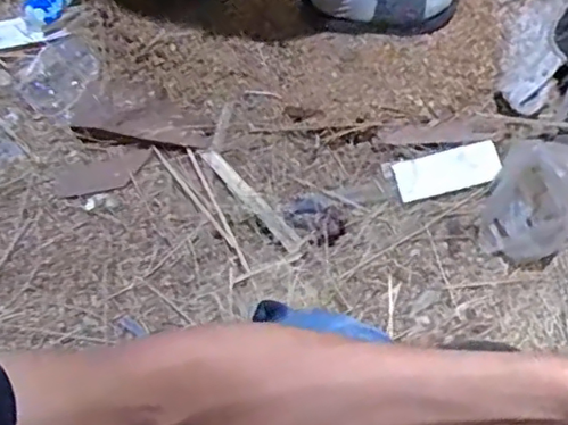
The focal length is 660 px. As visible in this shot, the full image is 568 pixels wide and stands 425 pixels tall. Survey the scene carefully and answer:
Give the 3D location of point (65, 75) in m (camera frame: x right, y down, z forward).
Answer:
(-0.364, -0.229, 1.104)

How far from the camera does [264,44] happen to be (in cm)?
113.2

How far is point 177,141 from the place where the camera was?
1051mm

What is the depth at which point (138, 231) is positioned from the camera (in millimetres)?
1000

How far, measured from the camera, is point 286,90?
110.1 centimetres

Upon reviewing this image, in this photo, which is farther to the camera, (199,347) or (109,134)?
(109,134)

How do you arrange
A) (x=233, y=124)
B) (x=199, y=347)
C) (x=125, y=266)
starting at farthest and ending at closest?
1. (x=233, y=124)
2. (x=125, y=266)
3. (x=199, y=347)

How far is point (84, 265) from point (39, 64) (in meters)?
0.374

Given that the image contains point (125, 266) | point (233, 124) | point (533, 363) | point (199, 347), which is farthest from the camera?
point (233, 124)

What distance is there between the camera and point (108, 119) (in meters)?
1.058

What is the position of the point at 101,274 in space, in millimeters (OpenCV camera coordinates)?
(-264, 89, 967)

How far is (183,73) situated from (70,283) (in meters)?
0.396

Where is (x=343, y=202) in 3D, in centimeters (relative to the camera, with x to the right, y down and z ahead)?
(9.0, -1.5, 100.6)

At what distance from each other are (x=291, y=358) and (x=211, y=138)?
74.5 centimetres

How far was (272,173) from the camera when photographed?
1.035 m

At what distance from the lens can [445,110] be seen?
3.498 feet

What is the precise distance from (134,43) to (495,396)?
3.112 ft

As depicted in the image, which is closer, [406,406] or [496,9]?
[406,406]

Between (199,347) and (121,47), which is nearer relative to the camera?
(199,347)

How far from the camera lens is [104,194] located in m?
1.021

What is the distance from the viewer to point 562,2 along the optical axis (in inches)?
41.92

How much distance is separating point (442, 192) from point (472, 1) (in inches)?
15.45

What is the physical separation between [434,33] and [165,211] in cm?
55.7
